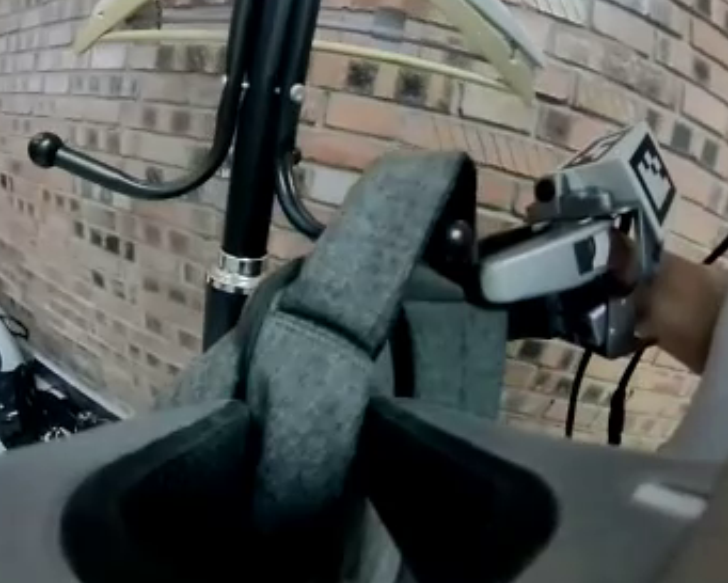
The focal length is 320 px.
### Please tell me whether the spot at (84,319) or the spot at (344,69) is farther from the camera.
the spot at (84,319)

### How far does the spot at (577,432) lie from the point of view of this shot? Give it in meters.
0.64 metres

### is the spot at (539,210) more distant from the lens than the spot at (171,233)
no

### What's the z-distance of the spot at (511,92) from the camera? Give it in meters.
0.26 metres

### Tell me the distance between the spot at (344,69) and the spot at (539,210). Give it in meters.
0.36 metres

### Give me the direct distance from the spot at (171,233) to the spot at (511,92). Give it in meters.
0.62 metres

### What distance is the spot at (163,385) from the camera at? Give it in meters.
0.77 metres

